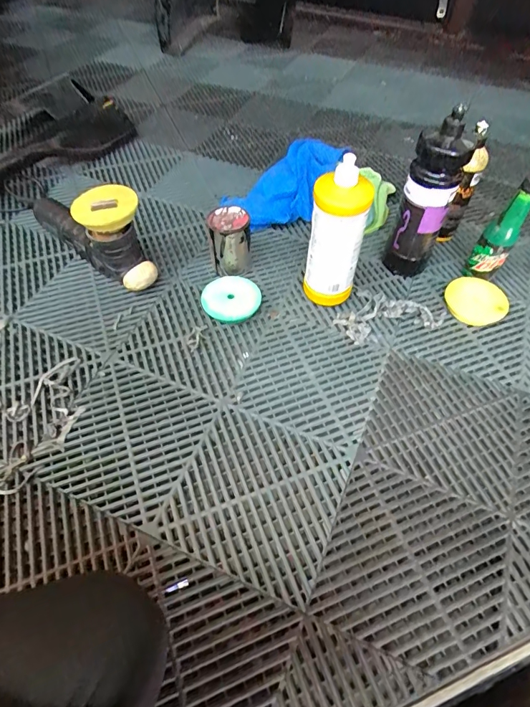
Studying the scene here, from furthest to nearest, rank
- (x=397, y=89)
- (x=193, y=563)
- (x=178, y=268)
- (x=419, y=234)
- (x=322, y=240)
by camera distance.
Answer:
1. (x=397, y=89)
2. (x=178, y=268)
3. (x=419, y=234)
4. (x=322, y=240)
5. (x=193, y=563)

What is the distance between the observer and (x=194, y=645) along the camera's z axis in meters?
0.44

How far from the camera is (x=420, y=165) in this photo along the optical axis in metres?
0.64

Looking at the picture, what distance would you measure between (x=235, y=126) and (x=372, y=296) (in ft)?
2.41

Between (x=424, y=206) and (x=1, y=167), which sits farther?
(x=1, y=167)

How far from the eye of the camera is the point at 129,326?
0.70 meters

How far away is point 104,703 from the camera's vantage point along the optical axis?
321 mm

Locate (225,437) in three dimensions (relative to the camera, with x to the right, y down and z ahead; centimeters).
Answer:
(-5.4, 11.6, 58.5)

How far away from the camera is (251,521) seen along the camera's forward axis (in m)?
0.52

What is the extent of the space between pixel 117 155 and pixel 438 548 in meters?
1.03

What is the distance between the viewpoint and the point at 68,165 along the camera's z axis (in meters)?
1.05

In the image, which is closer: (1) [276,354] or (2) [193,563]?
(2) [193,563]

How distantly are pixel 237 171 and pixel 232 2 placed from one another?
1.25m

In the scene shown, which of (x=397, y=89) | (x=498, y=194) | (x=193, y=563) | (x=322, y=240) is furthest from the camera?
(x=397, y=89)

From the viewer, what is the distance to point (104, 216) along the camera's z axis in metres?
0.65

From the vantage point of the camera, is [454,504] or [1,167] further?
[1,167]

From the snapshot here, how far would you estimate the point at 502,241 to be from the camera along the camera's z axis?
688 mm

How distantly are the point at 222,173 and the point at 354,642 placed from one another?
972 mm

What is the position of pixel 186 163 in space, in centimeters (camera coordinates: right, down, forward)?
(-19.3, -46.8, 103.8)

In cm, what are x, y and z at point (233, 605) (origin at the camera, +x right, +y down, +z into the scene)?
(-3.5, 27.6, 46.2)

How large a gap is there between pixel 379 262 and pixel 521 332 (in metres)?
0.27

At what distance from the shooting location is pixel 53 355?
0.67 meters

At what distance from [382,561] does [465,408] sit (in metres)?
0.25
